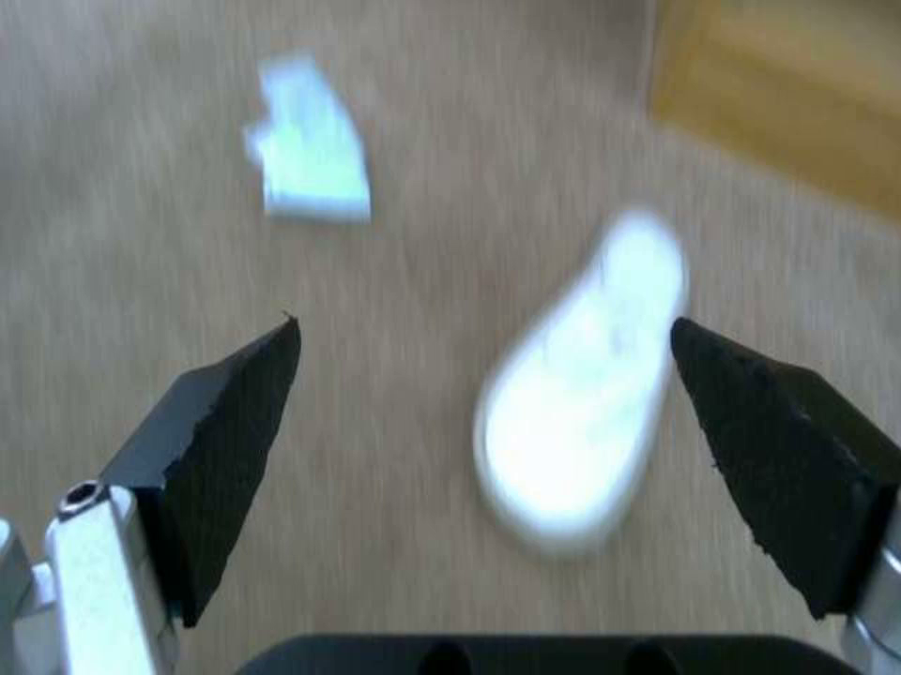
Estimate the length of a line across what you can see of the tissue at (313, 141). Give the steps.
Actual size: about 10.6 cm
Edges: (247, 152), (358, 135)
Apparent size = sqrt((358 - 247)^2 + (152 - 135)^2) = 112 px
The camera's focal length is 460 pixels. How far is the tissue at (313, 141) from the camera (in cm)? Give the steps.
Depth = focal length * actual size / apparent size = 460 * 10.6 / 112 = 43.5 cm
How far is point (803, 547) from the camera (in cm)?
8.3
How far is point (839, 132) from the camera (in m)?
0.473
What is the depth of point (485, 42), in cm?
56.8
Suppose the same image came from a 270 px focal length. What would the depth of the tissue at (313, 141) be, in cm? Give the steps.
Depth = focal length * actual size / apparent size = 270 * 10.6 / 112 = 25.6 cm
